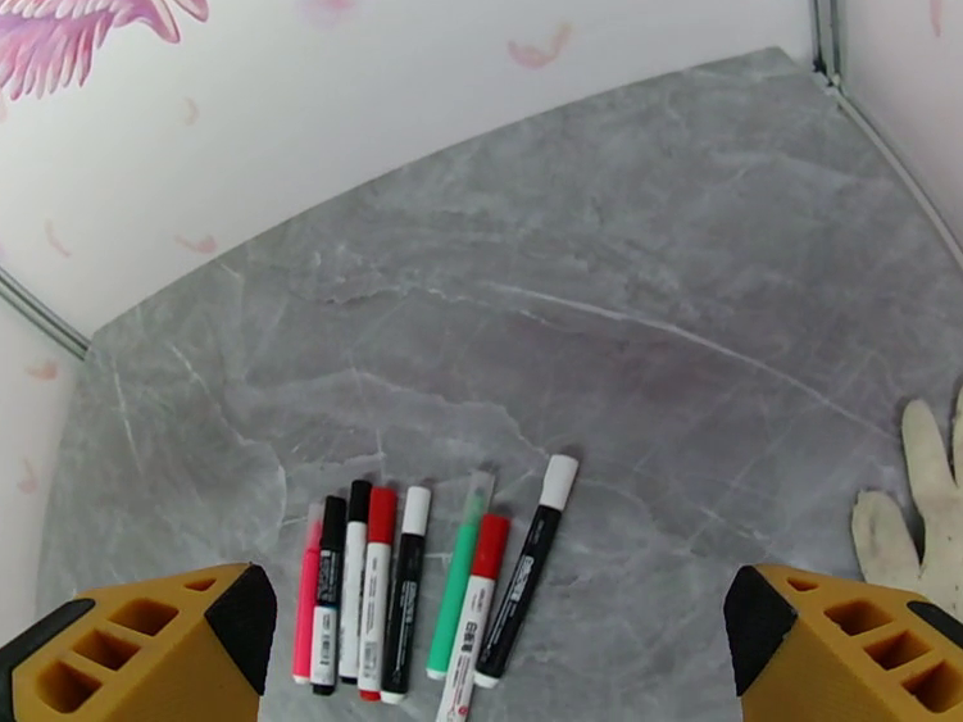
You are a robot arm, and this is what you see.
1. Starting at the white cap near [559, 476] in the picture, which horizontal direction leads away from the black cap near [360, 487], left or right? Format: JSON
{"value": "right"}
2. If your gaze crosses the photo side to side and lands on the white cap near [559, 476] later than the black cap near [360, 487], which edge is it heading toward, right or left? Format: JSON
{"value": "right"}
